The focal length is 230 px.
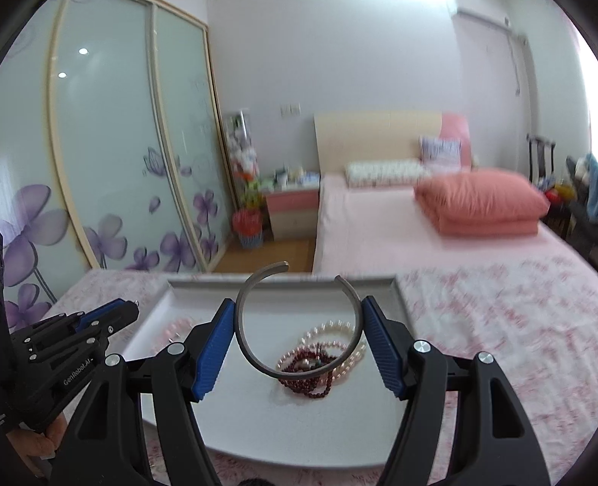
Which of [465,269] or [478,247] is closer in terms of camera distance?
[465,269]

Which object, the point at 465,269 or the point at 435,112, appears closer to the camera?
the point at 465,269

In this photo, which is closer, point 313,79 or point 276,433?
point 276,433

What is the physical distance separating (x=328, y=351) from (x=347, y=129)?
1.97m

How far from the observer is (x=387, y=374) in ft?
0.24

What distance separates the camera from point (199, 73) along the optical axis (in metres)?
1.53

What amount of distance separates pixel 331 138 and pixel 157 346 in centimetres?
199.5

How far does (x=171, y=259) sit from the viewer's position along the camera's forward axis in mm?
1361

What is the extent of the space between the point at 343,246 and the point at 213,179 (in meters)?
1.42

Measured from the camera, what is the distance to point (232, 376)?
0.21 m

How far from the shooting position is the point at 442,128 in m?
1.65

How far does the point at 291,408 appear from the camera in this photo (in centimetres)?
17.0

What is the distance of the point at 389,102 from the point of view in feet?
5.58

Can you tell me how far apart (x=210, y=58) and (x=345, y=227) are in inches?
82.26

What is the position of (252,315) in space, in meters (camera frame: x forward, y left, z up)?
(0.283, 0.058, -0.091)

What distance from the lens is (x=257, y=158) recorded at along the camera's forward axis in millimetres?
2110

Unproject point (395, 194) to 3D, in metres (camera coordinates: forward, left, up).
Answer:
(1.445, -0.640, 0.320)
